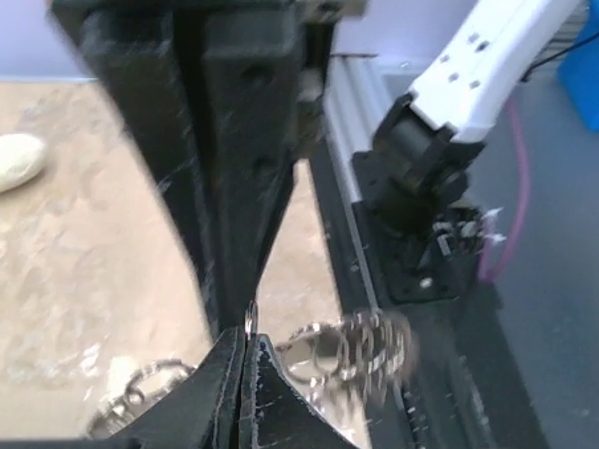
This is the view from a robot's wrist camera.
1. Pixel [406, 257] is how far from the camera (cm)? Answer in a sentence.
Pixel [406, 257] lies at roughly 52.4 centimetres from the camera.
2. How far from the camera would you say pixel [414, 419] is (cm)? Answer in a sentence.
Pixel [414, 419] is at a depth of 43.1 centimetres.
3. Is pixel [41, 301] nearer the camera than pixel [464, 4], or is it the reverse? Answer in a sentence.
Looking at pixel [41, 301] and pixel [464, 4], what sits nearer the lens is pixel [41, 301].
